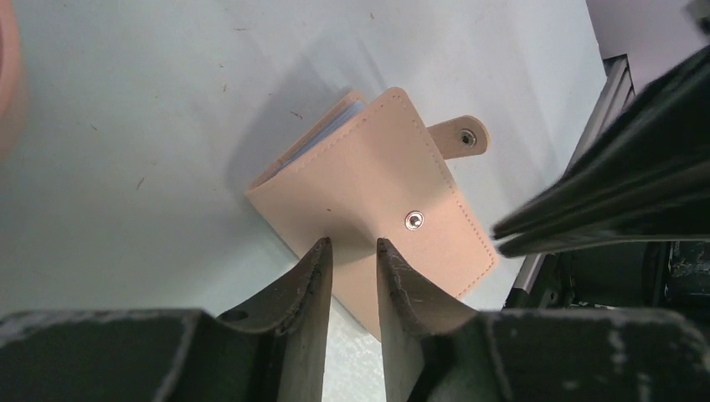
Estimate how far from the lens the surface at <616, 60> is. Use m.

About 0.467 m

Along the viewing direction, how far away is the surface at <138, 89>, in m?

About 0.125 m

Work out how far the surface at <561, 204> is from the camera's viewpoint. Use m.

About 0.108 m

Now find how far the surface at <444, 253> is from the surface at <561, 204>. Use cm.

About 6.5 cm

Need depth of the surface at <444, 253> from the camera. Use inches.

About 6.5 in

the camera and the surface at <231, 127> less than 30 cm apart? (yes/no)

Yes

